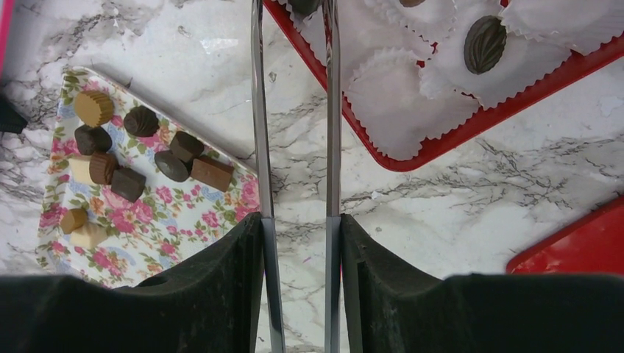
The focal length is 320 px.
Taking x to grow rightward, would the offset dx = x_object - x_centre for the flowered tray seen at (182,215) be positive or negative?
Negative
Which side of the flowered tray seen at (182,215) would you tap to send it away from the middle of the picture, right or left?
Right
